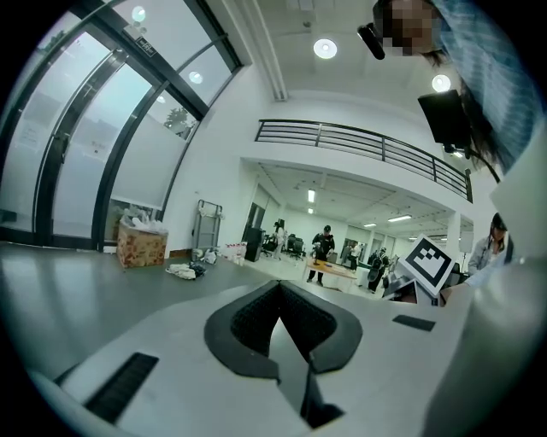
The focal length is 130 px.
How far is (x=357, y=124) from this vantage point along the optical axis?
2387 millimetres

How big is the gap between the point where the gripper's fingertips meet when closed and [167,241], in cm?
234.6

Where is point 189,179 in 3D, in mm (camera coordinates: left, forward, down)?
(1425, 1805, -658)

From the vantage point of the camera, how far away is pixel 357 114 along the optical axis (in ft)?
7.856

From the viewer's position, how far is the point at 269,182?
4.764 metres

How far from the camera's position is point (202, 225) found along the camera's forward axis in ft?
7.111

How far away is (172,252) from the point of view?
1740mm

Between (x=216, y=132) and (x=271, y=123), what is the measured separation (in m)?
1.652

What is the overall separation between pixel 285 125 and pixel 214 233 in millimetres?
3103

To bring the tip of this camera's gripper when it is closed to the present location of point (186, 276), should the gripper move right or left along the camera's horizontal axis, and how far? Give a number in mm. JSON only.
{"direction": "left", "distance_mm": 1169}

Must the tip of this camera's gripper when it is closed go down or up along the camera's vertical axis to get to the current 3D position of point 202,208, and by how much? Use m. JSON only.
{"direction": "up", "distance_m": 0.254}

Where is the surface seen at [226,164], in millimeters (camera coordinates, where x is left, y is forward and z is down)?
(1062, 2503, -1186)

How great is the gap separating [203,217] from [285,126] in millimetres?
2846

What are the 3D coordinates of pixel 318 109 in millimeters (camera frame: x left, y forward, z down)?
(-1093, 2688, -2924)

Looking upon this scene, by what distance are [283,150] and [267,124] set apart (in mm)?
1175

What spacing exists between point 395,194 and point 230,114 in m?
4.198

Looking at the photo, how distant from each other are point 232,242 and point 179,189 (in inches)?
81.85

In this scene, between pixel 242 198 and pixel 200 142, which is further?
pixel 242 198

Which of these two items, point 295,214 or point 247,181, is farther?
point 295,214

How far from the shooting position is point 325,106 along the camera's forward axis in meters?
2.646

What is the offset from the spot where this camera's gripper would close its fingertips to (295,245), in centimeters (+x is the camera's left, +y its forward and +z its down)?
(-81.3, 554.2, 109.2)

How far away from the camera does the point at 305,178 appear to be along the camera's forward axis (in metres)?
3.681

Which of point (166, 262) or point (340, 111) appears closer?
point (166, 262)

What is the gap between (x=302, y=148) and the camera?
2.472 meters

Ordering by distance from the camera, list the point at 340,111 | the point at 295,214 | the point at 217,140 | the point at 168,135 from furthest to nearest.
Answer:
the point at 295,214, the point at 340,111, the point at 217,140, the point at 168,135

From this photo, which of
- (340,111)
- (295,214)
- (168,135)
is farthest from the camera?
(295,214)

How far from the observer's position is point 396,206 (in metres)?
3.121
